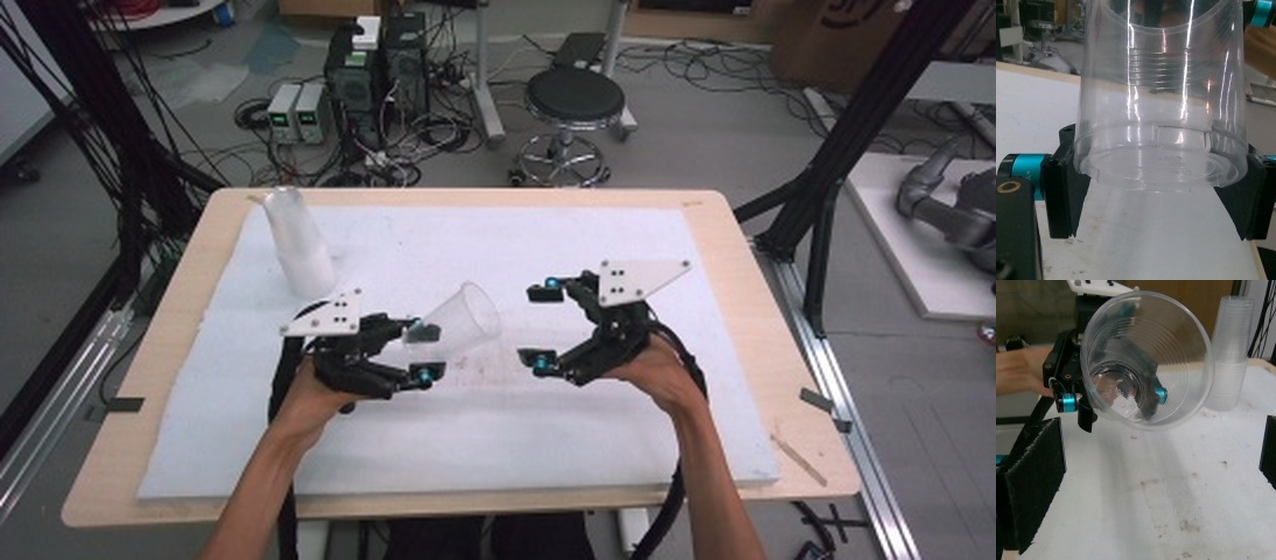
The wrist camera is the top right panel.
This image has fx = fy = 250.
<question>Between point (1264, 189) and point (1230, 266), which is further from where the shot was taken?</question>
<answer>point (1230, 266)</answer>
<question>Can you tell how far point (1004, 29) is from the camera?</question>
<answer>2.215m</answer>
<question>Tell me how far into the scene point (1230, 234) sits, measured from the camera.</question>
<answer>0.254m</answer>
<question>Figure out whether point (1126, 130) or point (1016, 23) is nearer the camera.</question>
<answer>point (1126, 130)</answer>
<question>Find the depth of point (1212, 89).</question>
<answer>0.082m</answer>
